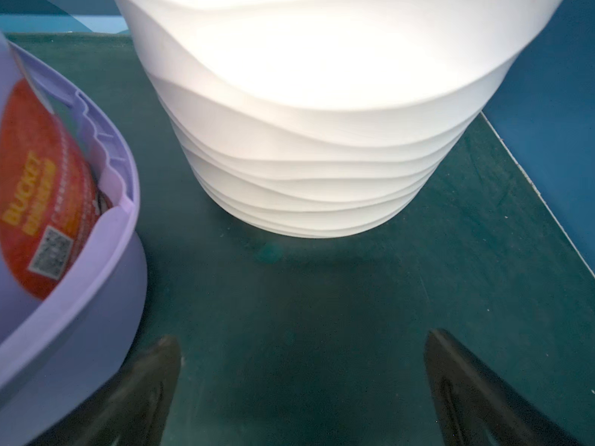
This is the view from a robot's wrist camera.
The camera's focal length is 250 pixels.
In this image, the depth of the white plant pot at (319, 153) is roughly 11 centimetres.
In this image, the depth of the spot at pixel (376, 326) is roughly 17 centimetres.
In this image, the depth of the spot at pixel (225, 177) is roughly 14 centimetres.
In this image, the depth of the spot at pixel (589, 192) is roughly 23 centimetres.
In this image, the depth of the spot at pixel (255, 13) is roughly 7 centimetres.
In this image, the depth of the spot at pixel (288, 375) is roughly 15 centimetres.
